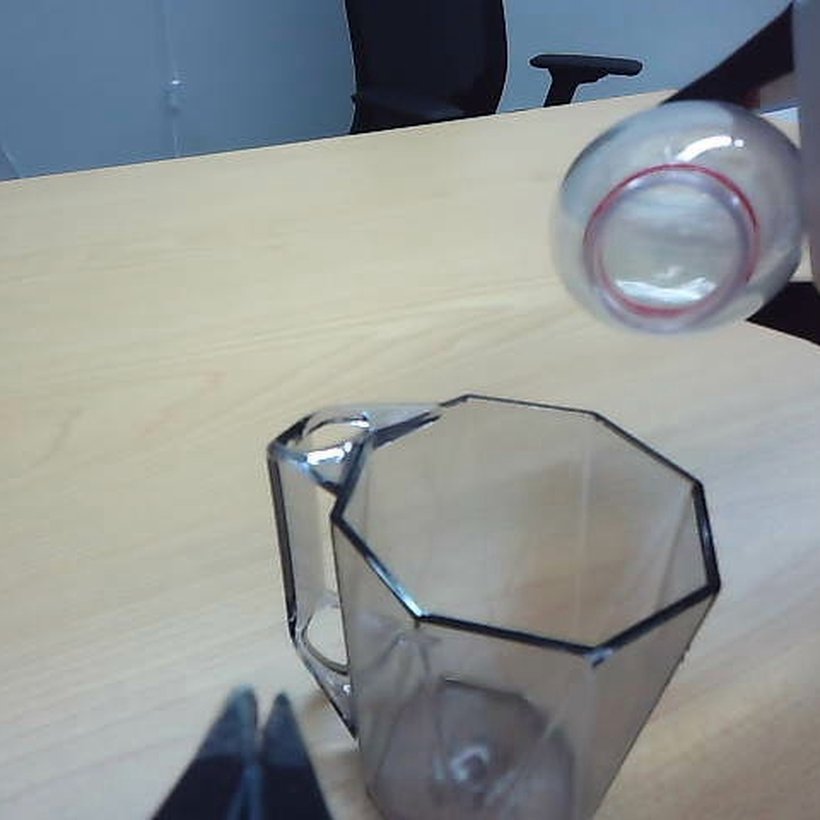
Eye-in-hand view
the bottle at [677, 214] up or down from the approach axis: up
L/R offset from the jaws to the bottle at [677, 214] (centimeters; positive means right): 7.8
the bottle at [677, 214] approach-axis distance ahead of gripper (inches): 3.8
